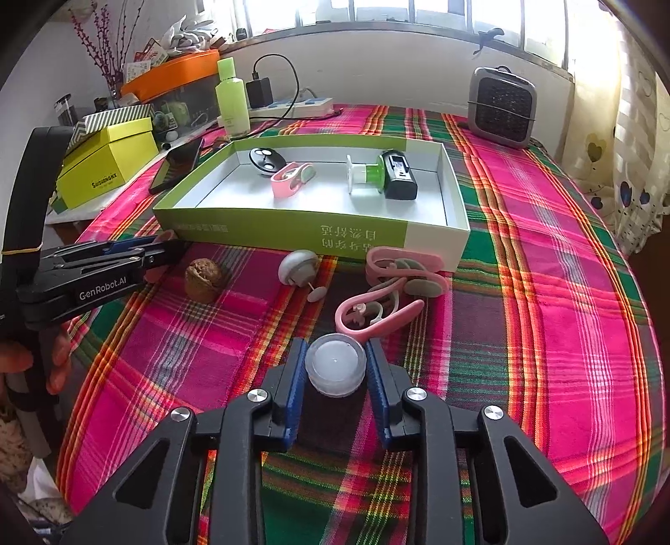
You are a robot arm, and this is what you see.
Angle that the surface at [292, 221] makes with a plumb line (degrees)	1 deg
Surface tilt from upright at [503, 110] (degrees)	7 deg
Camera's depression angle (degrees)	49 deg
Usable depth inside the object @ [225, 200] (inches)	1.4 in
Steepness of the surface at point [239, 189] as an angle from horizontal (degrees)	1 deg
